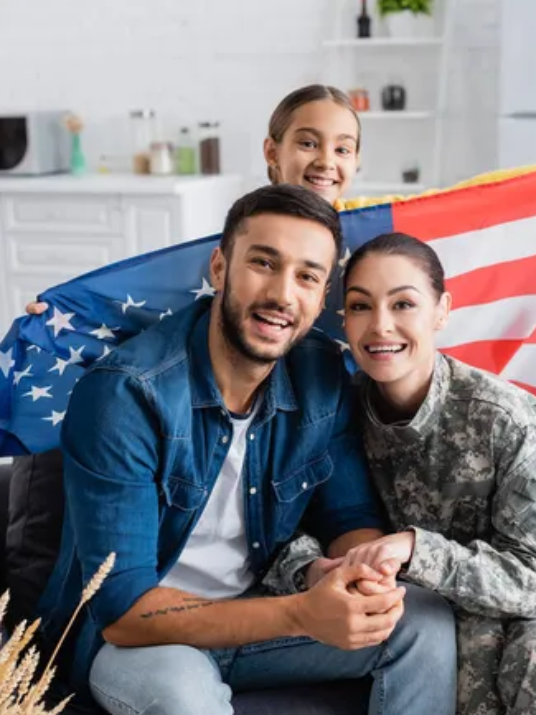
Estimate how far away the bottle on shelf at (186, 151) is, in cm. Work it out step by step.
Edges: (185, 127), (187, 175)
Actual size: about 20.6 cm
Size in pixels = sqrt((187 - 185)^2 + (175 - 127)^2) = 48 px
Focal length: about 1260 px
Depth = focal length * actual size / size in pixels = 1260 * 20.6 / 48 = 540.8 cm
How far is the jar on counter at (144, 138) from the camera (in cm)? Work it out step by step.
Edges: (141, 109), (145, 175)
Actual size: about 28.0 cm
Size in pixels = sqrt((145 - 141)^2 + (175 - 109)^2) = 66 px
Depth = focal length * actual size / size in pixels = 1260 * 28.0 / 66 = 534.5 cm
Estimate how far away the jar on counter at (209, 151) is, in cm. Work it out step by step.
Edges: (208, 121), (210, 175)
Actual size: about 22.7 cm
Size in pixels = sqrt((210 - 208)^2 + (175 - 121)^2) = 54 px
Depth = focal length * actual size / size in pixels = 1260 * 22.7 / 54 = 529.7 cm
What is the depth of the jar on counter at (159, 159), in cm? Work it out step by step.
Edges: (161, 142), (161, 176)
Actual size: about 14.1 cm
Size in pixels = 176 - 142 = 34 px
Depth = focal length * actual size / size in pixels = 1260 * 14.1 / 34 = 522.5 cm
